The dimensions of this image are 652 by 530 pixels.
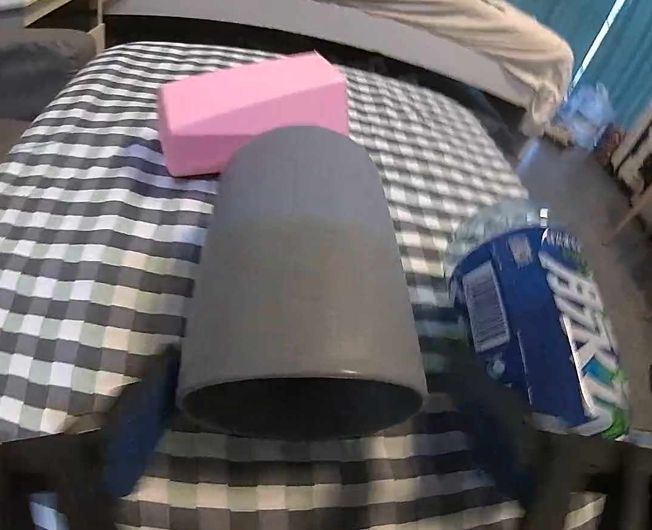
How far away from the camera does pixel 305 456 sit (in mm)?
123

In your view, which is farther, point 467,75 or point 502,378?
point 467,75

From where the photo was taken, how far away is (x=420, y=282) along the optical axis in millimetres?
191

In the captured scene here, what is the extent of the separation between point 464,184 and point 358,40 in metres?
1.096

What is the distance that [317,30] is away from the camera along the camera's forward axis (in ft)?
3.512

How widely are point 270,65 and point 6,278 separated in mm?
171

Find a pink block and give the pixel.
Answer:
(246, 114)

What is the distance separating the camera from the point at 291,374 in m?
0.073

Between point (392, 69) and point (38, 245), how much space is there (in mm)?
1573

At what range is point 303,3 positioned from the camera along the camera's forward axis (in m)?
0.988

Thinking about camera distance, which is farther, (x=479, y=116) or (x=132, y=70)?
(x=479, y=116)

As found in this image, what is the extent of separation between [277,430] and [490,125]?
180.8cm

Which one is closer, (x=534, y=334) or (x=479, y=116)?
(x=534, y=334)

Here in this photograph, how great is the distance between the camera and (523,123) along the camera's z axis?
135.7cm

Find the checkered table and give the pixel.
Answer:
(53, 258)

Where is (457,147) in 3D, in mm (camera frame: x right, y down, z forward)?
(115, -102, 299)

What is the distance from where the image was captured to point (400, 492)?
0.401ft

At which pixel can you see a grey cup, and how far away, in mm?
(300, 271), 90 mm

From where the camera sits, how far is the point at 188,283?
0.152 meters

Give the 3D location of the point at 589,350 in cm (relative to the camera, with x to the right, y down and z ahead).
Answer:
(9.3, 3.1, 10.4)
